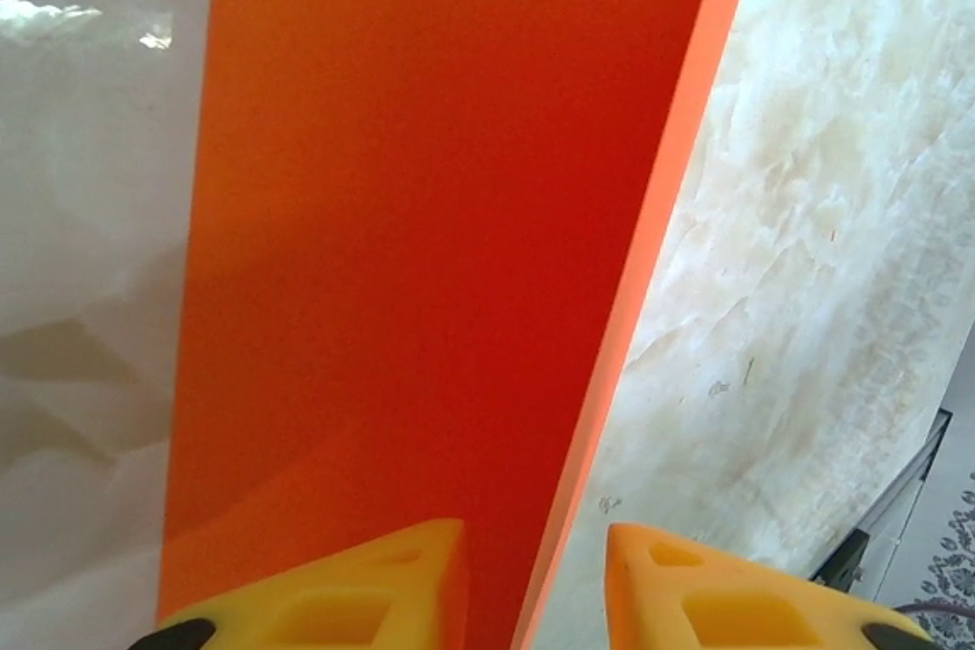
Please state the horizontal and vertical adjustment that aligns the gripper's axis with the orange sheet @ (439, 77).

left by 1.5 centimeters, up by 5.9 centimeters

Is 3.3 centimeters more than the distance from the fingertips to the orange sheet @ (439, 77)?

no

